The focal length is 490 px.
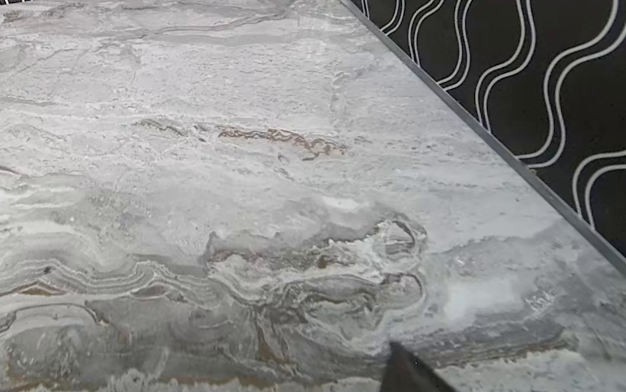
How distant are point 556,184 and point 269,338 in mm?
217

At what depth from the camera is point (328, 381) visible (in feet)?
0.715

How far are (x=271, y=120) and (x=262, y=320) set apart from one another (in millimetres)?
124

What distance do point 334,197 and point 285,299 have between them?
6.4cm

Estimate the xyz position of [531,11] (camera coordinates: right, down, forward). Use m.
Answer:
(0.127, -0.108, 0.344)

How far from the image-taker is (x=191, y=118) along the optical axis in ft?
0.977

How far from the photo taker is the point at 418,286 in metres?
0.255

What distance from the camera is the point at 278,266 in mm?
245

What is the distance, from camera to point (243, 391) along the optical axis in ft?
0.679

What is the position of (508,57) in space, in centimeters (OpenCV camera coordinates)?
(12.1, -8.8, 36.7)

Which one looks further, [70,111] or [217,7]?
[217,7]

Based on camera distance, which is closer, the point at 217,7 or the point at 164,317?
the point at 164,317

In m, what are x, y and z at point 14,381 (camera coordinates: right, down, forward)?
(-0.118, 0.073, 0.184)

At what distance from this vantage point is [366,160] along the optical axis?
301mm

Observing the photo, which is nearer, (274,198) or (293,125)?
(274,198)

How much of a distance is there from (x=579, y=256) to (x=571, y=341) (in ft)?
0.150

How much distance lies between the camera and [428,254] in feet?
0.879

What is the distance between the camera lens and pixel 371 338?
234 millimetres

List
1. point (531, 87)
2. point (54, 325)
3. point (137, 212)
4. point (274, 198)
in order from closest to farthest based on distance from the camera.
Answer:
point (54, 325), point (137, 212), point (274, 198), point (531, 87)

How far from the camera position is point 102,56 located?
32.3 cm

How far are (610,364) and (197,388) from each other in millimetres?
162

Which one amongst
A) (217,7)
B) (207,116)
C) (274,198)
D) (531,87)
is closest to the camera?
(274,198)

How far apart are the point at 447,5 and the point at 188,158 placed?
24.2 cm
